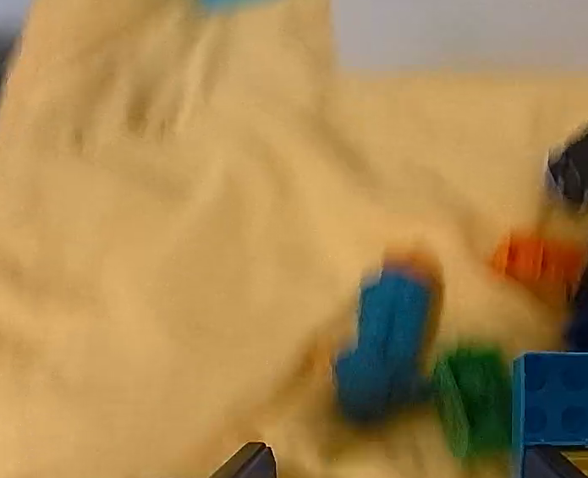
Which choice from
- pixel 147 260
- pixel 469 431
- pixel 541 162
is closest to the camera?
pixel 469 431

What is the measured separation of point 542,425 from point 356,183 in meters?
0.152

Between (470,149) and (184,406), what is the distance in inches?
7.22

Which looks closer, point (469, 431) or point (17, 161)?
point (469, 431)

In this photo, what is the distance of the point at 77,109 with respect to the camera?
34.2 cm

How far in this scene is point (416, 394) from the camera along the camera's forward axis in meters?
0.201

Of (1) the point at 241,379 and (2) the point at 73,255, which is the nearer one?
(1) the point at 241,379

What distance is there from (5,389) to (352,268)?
0.146m

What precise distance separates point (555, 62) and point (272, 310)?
9.33 inches

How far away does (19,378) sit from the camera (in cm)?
22.8

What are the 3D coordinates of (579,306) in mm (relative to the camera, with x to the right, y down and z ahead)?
(101, 23, 208)

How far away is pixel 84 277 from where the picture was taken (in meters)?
0.259

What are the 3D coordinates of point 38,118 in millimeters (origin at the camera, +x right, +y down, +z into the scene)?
(-146, -70, 334)

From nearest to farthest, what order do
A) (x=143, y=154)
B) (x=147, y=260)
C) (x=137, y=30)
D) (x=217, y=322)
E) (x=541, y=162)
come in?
(x=217, y=322), (x=147, y=260), (x=541, y=162), (x=143, y=154), (x=137, y=30)

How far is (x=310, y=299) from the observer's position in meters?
0.239

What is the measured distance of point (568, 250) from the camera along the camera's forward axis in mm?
222

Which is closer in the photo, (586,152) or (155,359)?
(155,359)

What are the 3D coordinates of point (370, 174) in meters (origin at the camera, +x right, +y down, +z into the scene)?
(0.034, -0.029, 0.284)

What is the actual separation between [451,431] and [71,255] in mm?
176

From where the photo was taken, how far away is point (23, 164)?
1.003 feet

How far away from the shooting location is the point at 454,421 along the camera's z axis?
0.183m

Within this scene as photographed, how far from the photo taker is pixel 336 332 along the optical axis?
0.225 meters

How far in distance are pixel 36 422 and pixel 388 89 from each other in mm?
248
